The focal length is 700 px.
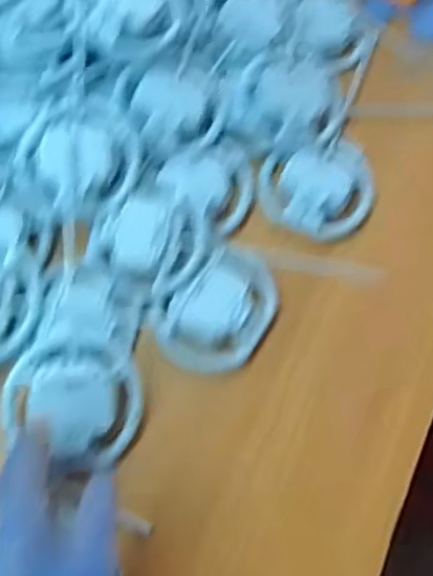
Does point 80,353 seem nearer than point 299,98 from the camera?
Yes

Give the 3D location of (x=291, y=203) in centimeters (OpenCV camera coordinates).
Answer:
(7.0, -7.9, 64.2)

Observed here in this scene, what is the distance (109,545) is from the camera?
0.47 metres

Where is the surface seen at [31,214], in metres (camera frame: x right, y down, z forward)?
(-0.163, -0.068, 0.622)

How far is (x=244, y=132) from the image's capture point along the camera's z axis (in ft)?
2.14

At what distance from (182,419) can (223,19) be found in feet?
1.25

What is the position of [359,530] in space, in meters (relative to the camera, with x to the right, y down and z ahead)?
(0.108, 0.178, 0.576)

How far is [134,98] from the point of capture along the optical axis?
62.4 cm

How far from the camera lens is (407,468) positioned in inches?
23.07

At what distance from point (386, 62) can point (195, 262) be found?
11.90 inches

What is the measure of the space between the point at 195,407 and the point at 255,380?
53 millimetres

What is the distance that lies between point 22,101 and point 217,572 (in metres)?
0.42

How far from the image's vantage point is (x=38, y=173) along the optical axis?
589 mm

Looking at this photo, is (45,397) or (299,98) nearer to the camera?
(45,397)

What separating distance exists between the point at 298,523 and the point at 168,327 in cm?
17.9

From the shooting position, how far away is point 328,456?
0.59 m

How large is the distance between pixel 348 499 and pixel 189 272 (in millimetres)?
216

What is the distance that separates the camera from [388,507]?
1.901ft

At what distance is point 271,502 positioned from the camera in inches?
22.88

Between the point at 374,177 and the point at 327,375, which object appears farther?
the point at 374,177

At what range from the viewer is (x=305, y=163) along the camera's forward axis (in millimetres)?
652
